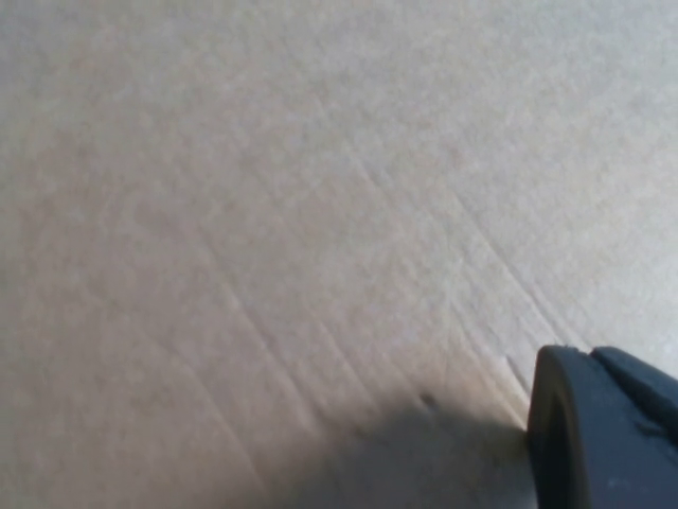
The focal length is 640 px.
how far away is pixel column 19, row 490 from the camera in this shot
10.9 centimetres

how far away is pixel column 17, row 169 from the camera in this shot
13.6 centimetres

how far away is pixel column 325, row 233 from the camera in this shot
14.8 centimetres

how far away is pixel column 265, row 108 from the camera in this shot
16.1 centimetres

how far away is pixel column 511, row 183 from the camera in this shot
17.1 centimetres

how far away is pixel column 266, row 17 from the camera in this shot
17.7 centimetres

